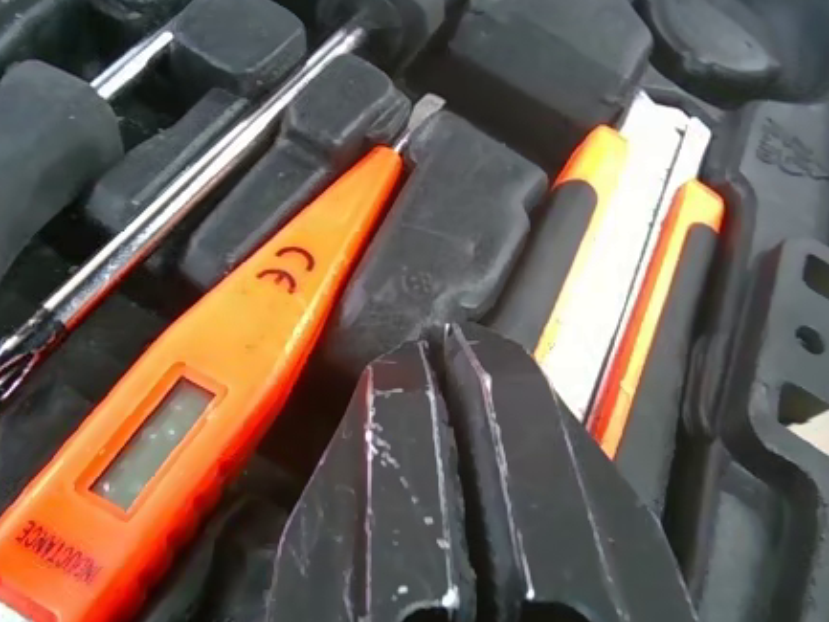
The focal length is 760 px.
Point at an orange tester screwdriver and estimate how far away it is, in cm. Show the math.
Position in the image: (140, 479)
Edge pixels: (72, 437), (189, 537)
Span in the image = √((189 − 72)² + (537 − 437)²) = 154 px
Physical span ≈ 1.7 cm
Distance = focal length × physical span / span in the image = 760 × 1.7 / 154 = 8.4 cm
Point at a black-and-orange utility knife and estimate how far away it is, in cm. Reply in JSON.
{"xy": [630, 278], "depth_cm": 12.0}
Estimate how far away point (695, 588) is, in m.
0.092
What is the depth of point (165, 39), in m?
0.117
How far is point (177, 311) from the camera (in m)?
0.103
